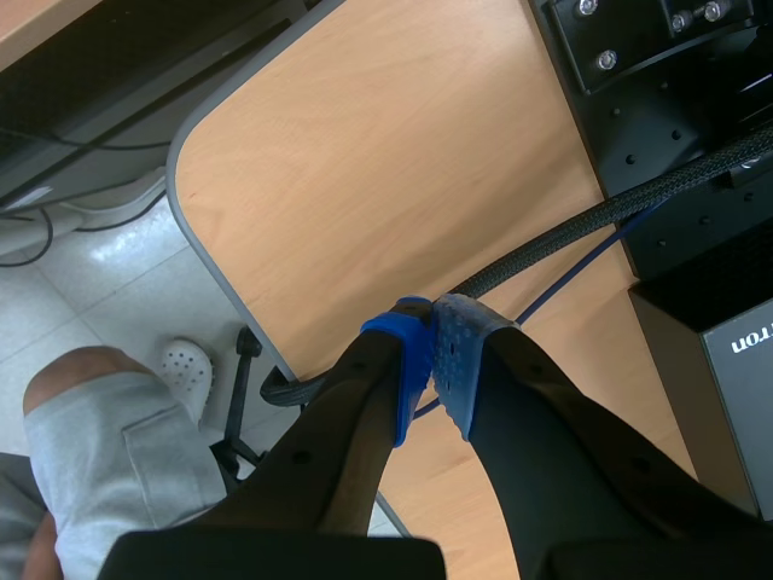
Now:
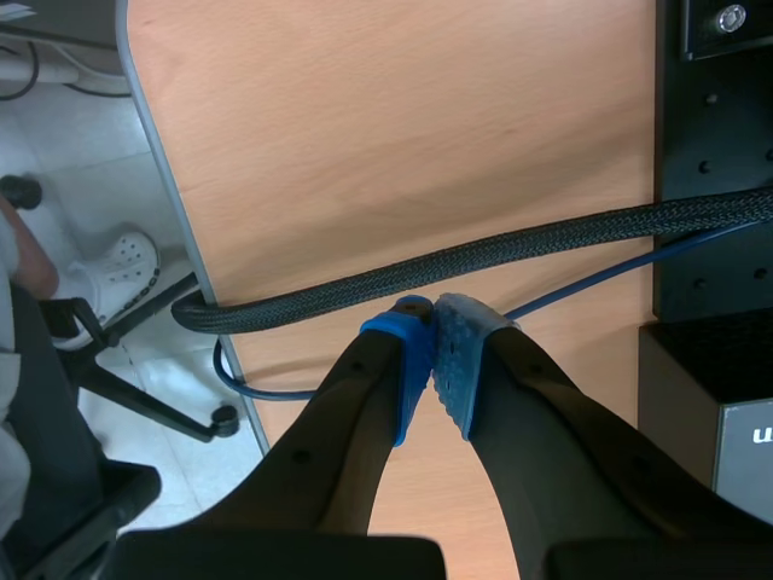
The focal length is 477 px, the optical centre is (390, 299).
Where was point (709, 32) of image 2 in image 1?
[595, 71]
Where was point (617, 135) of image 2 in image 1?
[558, 158]
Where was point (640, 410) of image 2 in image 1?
[653, 355]
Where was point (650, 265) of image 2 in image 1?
[618, 241]
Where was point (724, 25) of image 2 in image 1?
[603, 66]
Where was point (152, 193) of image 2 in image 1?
[175, 298]
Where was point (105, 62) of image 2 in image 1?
[103, 200]
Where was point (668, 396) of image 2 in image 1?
[666, 338]
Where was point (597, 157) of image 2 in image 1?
[548, 178]
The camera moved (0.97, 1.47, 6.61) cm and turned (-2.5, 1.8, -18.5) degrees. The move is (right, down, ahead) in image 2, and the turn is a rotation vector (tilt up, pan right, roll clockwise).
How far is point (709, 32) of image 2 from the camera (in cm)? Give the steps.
Same point in image 1: (595, 71)
Lens distortion: small
Corrected for the turn = (595, 71) rotated by (2.5, -1.8, 18.5) degrees = (646, 124)
Shift in y = 124 - 32 = 92 px
Pixels from centre = 124 - 299 = -175 px
Depth = (focal length * move down - pixels from centre * move ahead) / shift = (477 * 1.47 - (-175) * 6.61) / 92 = (701.19 - (-1156.75)) / 92 = 1857.94 / 92 = 20.2 cm
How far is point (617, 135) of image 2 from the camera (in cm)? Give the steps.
Same point in image 1: (558, 158)
Lens distortion: small
Corrected for the turn = (558, 158) rotated by (2.5, -1.8, 18.5) degrees = (583, 196)
Shift in y = 196 - 135 = 61 px
Pixels from centre = 196 - 299 = -103 px
Depth = (focal length * move down - pixels from centre * move ahead) / shift = (477 * 1.47 - (-103) * 6.61) / 61 = (701.19 - (-680.83)) / 61 = 1382.02 / 61 = 22.7 cm
